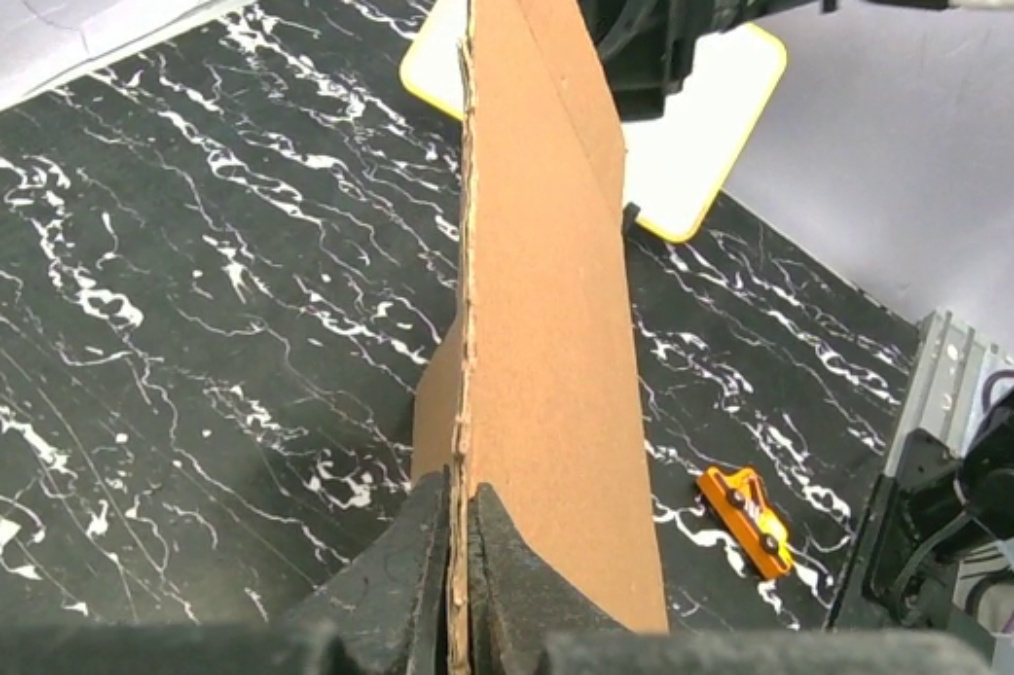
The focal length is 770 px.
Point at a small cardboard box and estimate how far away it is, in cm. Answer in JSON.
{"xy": [528, 409], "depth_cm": 19.1}
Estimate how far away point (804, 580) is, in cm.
56.5
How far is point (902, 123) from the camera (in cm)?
70.4
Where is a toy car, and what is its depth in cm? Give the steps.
Position in the image: (736, 495)
Opposite edges: (720, 469), (788, 571)
Size in the image = √((788 − 720)² + (571 − 469)²) = 123 px
Physical size ≈ 8.6 cm
Depth = focal length × physical size ÷ size in the image = 770 × 8.6 ÷ 123 = 53.8 cm
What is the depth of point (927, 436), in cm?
68.5
